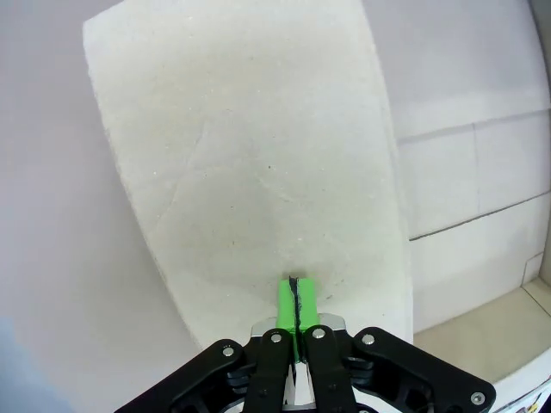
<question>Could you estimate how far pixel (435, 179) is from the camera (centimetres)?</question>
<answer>24.7</answer>
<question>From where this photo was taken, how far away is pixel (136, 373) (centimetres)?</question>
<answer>31.4</answer>
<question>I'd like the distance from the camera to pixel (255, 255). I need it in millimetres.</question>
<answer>152</answer>
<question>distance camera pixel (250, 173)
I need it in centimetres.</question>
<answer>13.9</answer>
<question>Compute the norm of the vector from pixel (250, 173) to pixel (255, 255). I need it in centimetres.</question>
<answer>4.1</answer>
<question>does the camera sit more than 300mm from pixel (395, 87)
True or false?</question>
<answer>false</answer>
